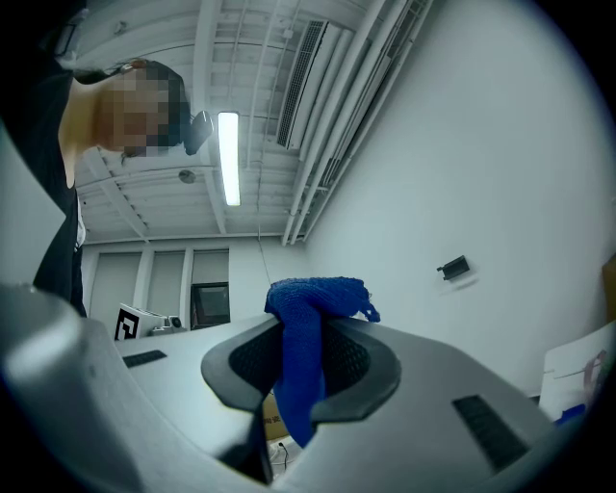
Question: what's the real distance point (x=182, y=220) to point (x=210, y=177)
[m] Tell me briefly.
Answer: Taking depth into account, point (x=182, y=220) and point (x=210, y=177) are 1.29 m apart.

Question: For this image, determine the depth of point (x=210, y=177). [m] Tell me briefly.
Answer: Looking through the camera, point (x=210, y=177) is about 1.49 m away.

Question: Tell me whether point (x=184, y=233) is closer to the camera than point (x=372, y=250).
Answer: no

